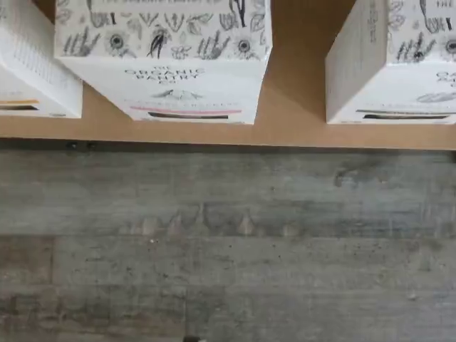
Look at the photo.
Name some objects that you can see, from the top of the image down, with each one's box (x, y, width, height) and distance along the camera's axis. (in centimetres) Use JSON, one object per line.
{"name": "white patterned box", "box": [55, 0, 217, 124], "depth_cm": 24.3}
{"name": "white patterned box", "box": [326, 0, 130, 124], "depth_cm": 23.9}
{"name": "white patterned box", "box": [0, 0, 82, 118], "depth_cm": 32.2}

